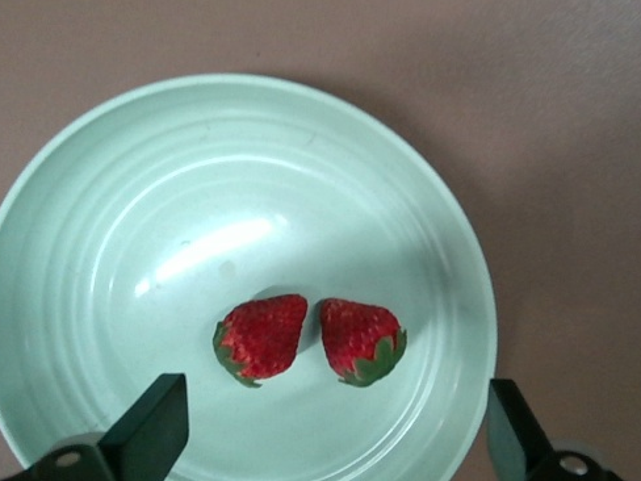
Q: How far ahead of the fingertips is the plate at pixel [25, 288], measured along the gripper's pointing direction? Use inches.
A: 1.6
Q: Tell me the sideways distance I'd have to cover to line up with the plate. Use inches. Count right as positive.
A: -5.0
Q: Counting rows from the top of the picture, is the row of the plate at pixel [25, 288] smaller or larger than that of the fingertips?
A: smaller
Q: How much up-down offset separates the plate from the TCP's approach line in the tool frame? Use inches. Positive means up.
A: 1.2
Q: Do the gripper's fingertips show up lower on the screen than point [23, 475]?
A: no
